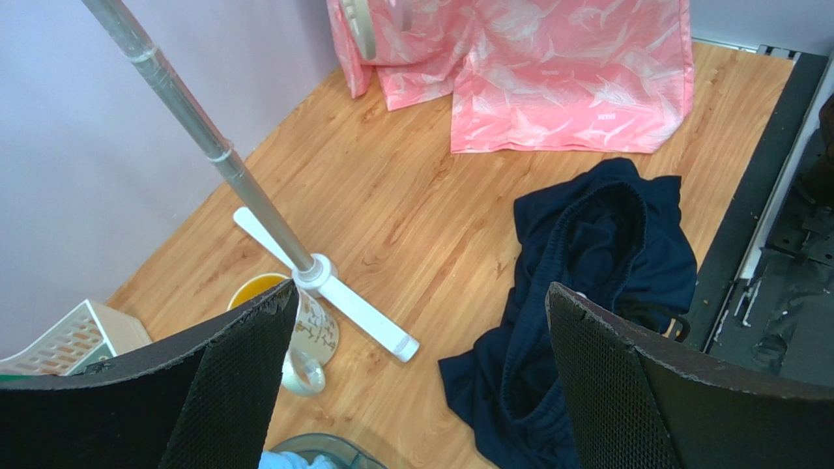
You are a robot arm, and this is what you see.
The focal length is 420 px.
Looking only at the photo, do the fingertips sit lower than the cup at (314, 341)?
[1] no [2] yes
1
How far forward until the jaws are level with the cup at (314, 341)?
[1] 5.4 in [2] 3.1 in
1
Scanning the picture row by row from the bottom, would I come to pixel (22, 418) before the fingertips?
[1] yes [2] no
1
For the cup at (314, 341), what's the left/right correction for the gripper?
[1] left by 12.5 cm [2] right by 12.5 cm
1
